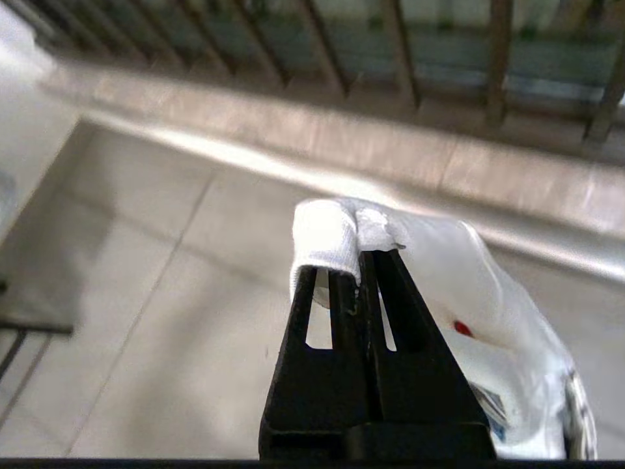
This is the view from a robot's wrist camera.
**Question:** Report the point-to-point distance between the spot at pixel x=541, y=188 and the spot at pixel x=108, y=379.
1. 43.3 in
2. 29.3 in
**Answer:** 1

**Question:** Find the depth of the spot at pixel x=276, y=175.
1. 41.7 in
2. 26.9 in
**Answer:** 1

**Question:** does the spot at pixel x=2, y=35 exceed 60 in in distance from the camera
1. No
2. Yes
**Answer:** 1

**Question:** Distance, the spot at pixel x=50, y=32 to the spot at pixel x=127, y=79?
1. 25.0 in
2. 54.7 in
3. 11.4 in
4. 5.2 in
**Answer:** 3

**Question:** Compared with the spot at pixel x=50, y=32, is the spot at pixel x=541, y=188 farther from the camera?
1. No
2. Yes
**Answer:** 1

